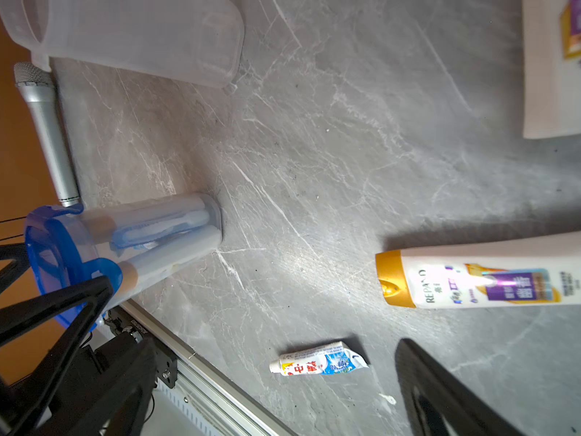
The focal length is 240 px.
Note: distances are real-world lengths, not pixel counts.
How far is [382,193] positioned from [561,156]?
3.63 inches

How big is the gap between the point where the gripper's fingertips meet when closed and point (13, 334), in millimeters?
125

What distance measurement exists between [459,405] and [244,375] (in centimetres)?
31.2

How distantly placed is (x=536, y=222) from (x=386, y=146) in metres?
0.095

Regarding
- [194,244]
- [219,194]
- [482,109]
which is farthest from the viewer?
[219,194]

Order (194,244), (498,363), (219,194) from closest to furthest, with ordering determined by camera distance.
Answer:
1. (498,363)
2. (194,244)
3. (219,194)

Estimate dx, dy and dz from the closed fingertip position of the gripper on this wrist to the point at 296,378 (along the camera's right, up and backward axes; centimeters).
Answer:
(1.2, -11.8, -18.2)

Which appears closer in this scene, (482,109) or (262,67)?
(482,109)

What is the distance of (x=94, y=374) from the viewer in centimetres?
38.5

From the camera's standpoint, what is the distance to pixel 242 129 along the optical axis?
9.22 inches

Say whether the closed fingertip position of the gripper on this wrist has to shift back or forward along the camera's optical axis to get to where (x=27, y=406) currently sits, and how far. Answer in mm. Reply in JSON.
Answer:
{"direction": "forward", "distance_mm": 19}

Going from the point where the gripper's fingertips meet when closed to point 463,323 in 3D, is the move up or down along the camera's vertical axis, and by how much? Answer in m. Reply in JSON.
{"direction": "down", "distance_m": 0.022}

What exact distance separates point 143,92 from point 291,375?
0.361 m

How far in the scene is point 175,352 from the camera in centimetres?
39.7

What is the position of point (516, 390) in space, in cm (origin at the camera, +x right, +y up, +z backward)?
(15.4, -11.0, -18.1)

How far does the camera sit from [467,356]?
0.190 m

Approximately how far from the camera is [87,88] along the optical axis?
0.345m

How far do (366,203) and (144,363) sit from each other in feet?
0.553

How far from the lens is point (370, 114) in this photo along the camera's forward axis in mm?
180

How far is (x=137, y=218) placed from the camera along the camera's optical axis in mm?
199

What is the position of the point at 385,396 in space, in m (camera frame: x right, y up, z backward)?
(0.085, -0.150, -0.230)

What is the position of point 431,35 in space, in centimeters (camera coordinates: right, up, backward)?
(8.6, 10.5, -15.4)

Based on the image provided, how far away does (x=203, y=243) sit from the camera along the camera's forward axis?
25.4 centimetres

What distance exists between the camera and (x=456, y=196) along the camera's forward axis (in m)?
0.169

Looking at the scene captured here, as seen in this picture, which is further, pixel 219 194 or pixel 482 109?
pixel 219 194

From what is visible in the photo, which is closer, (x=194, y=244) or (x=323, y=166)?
(x=323, y=166)

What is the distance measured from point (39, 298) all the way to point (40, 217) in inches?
2.72
